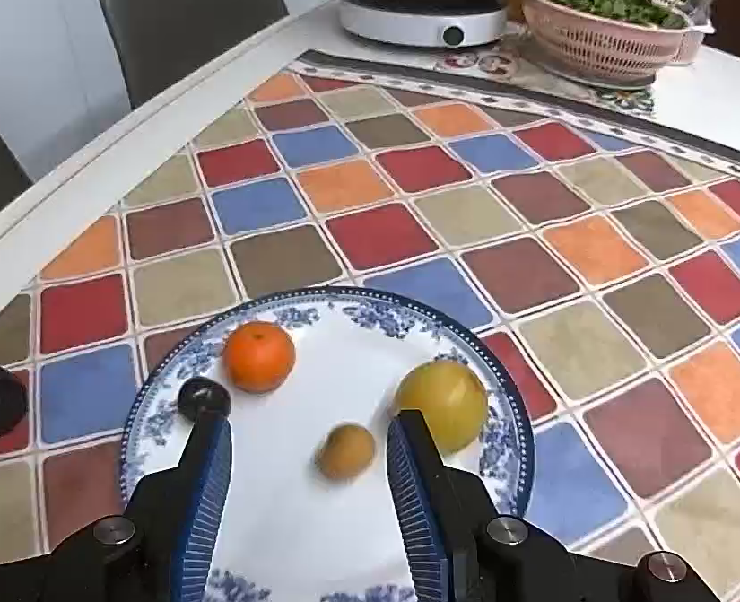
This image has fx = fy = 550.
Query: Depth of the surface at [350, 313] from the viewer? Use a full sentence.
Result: From the viewpoint of this photo, the surface at [350, 313] is 34.8 cm away.
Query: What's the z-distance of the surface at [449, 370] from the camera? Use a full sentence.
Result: The distance between the lens and the surface at [449, 370] is 27.0 cm.
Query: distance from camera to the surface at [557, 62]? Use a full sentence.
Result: From the lens, the surface at [557, 62] is about 64.3 cm away.
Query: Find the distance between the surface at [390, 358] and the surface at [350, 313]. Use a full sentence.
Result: A string stretched from the surface at [390, 358] to the surface at [350, 313] would measure 4.1 cm.
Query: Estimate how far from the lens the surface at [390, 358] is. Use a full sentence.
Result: The range from the camera to the surface at [390, 358] is 33.0 cm.
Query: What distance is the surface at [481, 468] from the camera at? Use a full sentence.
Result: From the lens, the surface at [481, 468] is about 27.4 cm away.
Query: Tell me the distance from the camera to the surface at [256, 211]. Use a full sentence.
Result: From the viewpoint of this photo, the surface at [256, 211] is 44.0 cm away.
